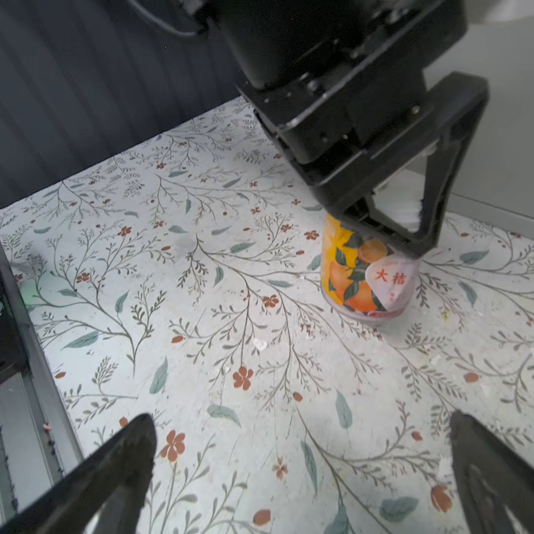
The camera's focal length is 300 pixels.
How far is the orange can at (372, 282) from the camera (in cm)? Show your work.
Actual size ~ 6.0 cm
Edges: (321, 257), (409, 300)
Size in the image = sqrt((409 - 321)**2 + (300 - 257)**2) = 98 px
Distance from the camera = focal length * actual size / size in the image = 300 * 6.0 / 98 = 18.4 cm
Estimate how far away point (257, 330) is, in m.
0.274
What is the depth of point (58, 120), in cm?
53.7
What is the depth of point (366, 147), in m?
0.101
